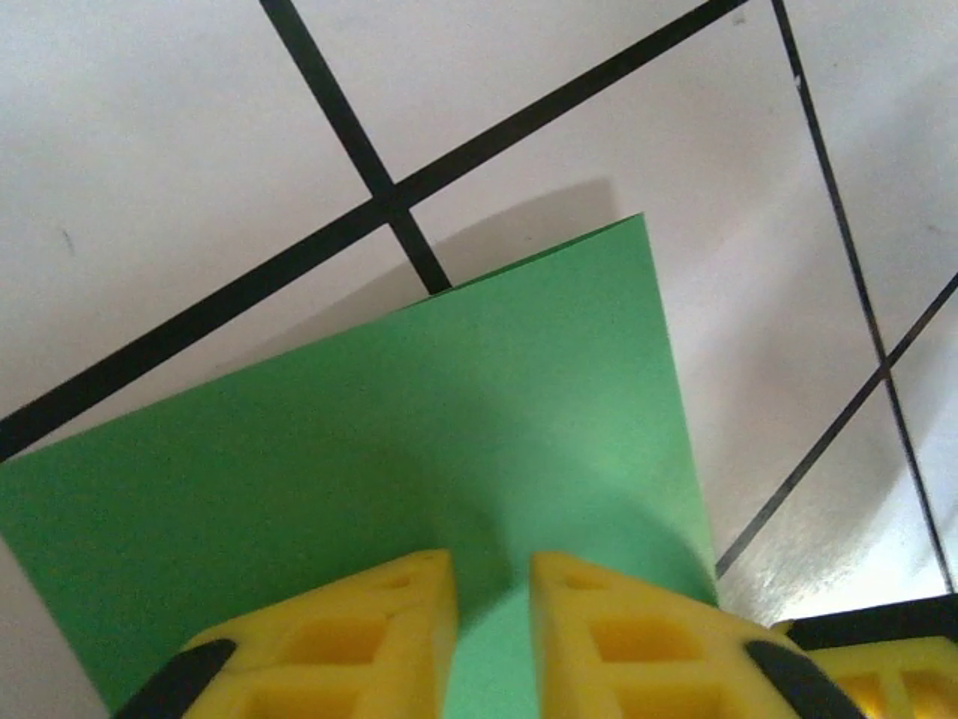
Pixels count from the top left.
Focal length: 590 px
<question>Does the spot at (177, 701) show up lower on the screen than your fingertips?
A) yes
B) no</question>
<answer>A)</answer>
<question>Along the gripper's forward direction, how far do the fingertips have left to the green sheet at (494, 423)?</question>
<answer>1.0cm.</answer>
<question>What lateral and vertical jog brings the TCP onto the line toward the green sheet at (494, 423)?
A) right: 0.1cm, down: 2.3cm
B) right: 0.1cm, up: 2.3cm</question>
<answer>B)</answer>
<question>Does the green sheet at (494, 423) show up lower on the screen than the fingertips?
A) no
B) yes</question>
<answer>A)</answer>
